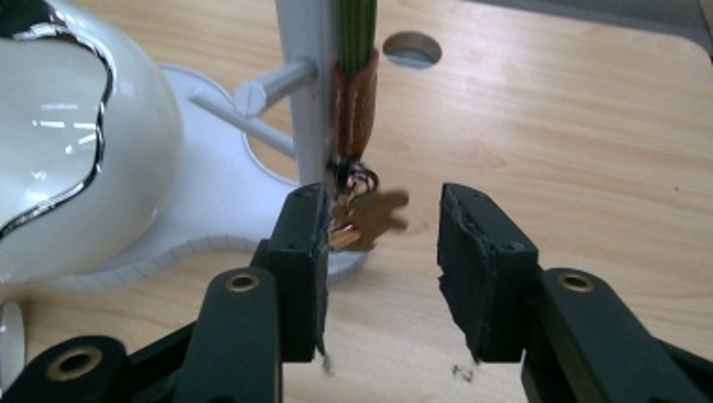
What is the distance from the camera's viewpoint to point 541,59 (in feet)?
1.121

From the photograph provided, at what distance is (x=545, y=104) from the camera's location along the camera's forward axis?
314 millimetres

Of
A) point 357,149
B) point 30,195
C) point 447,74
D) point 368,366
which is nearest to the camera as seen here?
point 357,149

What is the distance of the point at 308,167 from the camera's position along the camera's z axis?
17.2cm

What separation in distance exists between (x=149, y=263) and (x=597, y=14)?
1.776 m

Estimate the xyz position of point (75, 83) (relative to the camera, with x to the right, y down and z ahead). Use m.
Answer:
(-0.154, -0.065, 0.220)

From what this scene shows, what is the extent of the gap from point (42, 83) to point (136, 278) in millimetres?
118

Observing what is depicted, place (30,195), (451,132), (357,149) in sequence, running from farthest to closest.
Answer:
(451,132) → (30,195) → (357,149)

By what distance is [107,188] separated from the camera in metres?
0.164

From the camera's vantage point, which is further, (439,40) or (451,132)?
(439,40)

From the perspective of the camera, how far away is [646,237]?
25.7cm

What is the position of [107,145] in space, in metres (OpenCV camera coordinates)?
(-0.099, -0.022, 0.160)

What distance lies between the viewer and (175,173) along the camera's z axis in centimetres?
20.6

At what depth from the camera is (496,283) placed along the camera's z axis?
7.3 cm

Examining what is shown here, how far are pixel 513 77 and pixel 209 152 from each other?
242 millimetres

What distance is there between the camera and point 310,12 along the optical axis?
0.111 metres

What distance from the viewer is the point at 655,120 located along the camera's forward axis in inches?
12.19

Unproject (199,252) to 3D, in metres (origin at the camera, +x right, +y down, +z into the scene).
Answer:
(-0.092, 0.030, 0.238)

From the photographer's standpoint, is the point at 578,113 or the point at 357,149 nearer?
the point at 357,149

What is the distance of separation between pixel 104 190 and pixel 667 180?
336 millimetres

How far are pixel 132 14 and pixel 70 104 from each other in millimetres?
176

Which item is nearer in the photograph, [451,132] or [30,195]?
[30,195]

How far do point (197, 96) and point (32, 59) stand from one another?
12.4cm
